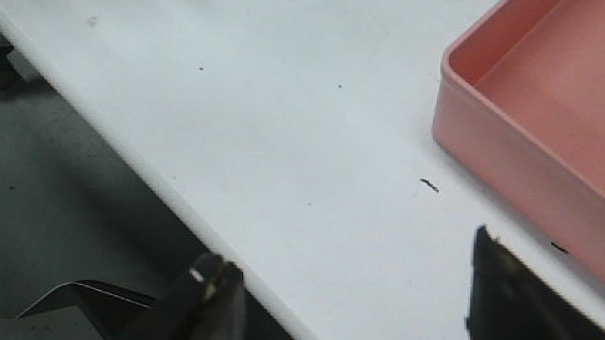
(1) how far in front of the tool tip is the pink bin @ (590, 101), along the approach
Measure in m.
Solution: That'd be 0.352 meters.
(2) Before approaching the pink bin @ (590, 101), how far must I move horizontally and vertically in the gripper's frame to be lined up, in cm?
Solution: Move 18.4 centimeters to the right and 7.6 centimeters down.
